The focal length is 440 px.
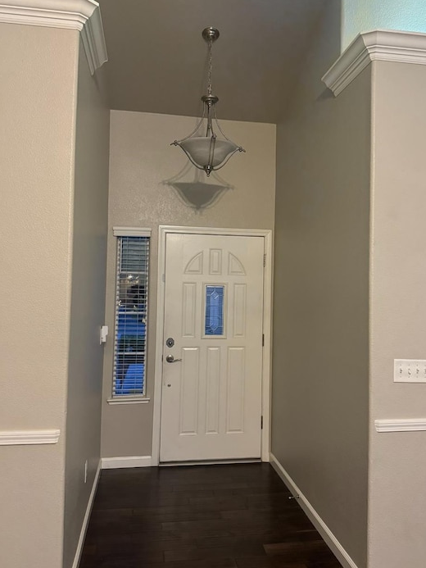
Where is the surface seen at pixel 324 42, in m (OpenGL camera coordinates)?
(0.72, 1.55, -2.75)

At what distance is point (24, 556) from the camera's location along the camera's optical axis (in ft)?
6.35

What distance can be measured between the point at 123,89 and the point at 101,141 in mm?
579

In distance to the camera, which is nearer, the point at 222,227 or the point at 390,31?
the point at 390,31

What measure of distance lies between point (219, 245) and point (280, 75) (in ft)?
4.66

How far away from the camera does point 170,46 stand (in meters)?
3.03

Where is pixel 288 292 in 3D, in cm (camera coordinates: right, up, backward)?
(60, -6, -344)

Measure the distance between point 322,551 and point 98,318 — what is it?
2.03m

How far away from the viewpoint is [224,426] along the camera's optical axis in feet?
12.4

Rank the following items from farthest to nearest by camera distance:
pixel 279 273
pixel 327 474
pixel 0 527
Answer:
pixel 279 273
pixel 327 474
pixel 0 527

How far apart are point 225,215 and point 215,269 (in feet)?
1.53

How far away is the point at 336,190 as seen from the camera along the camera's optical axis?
255cm

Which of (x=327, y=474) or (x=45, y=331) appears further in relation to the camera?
(x=327, y=474)

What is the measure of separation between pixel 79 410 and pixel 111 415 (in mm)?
1312

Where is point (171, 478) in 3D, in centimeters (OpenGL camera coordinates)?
(-32, -151, -345)

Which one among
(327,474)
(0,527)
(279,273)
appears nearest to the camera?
(0,527)

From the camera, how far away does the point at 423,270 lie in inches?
84.5

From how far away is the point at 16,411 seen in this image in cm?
195

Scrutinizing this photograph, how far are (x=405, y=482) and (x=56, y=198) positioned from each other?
213 cm

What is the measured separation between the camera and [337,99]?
257 cm

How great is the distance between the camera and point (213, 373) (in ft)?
12.4

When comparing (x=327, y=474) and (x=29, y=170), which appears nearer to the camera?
(x=29, y=170)

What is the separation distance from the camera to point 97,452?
343cm
